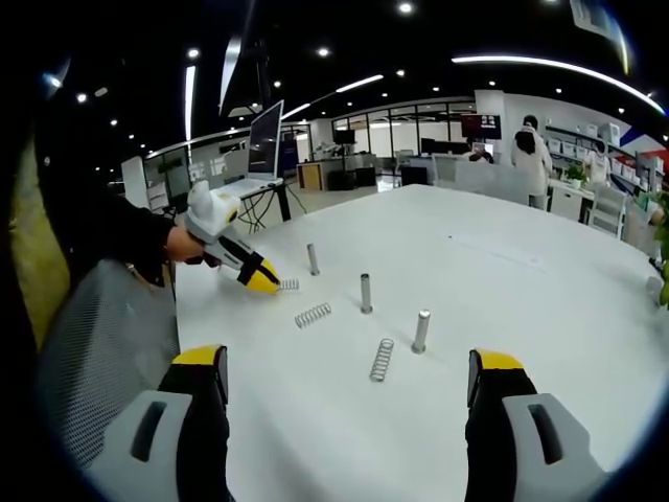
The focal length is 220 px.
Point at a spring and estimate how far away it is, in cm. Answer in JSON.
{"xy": [324, 309], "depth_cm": 31.6}
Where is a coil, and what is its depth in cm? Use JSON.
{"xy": [289, 284], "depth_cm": 37.9}
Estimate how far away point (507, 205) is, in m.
0.731
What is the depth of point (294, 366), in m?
0.226
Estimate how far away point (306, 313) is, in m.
0.308
